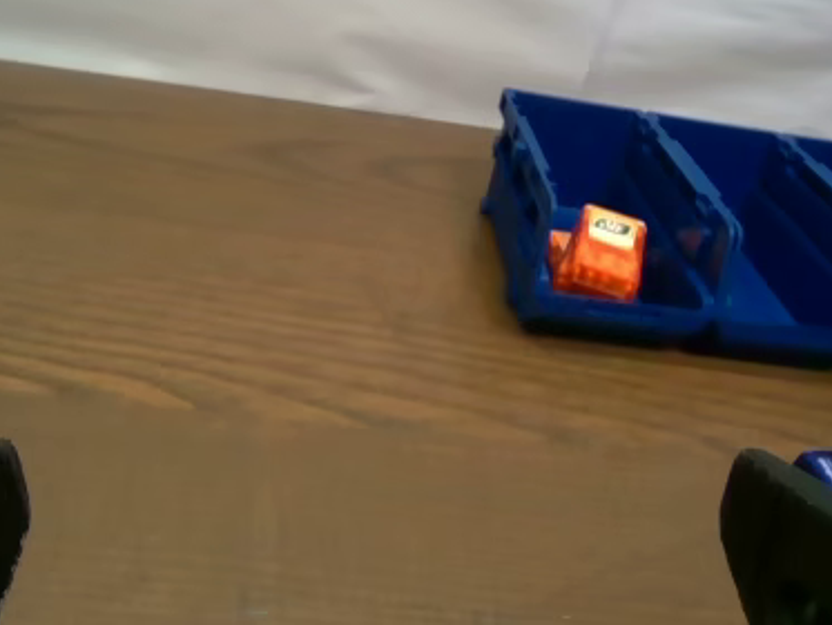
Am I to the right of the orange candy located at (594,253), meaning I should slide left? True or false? False
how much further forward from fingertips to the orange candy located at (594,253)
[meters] 0.279
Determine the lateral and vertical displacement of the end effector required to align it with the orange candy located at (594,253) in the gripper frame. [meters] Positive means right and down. 0.109, 0.114
